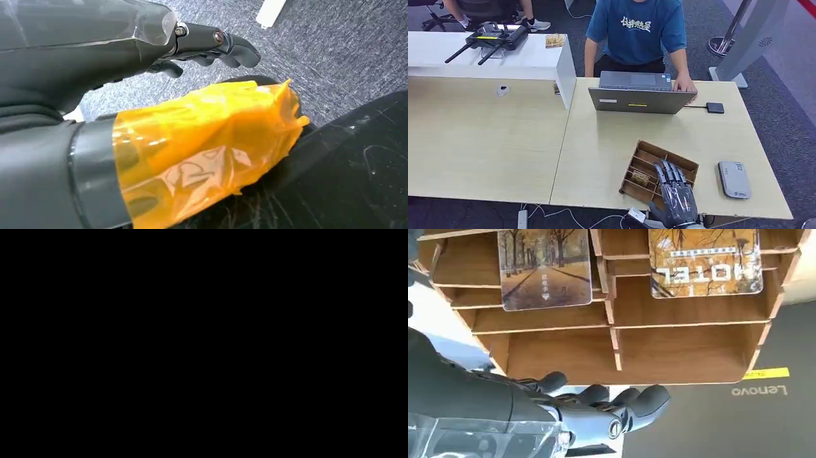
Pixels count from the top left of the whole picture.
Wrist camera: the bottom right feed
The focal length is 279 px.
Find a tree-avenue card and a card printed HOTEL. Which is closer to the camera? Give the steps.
Tree-avenue card: pixel (543, 264), depth ≈ 17.1 cm
Card printed HOTEL: pixel (706, 252), depth ≈ 14.6 cm
Compare the depths: 14.6 < 17.1
Closer: card printed HOTEL
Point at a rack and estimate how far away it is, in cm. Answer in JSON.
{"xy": [687, 351], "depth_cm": 23.5}
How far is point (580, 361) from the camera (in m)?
0.252
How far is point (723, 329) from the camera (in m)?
0.233
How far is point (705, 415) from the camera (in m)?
0.360
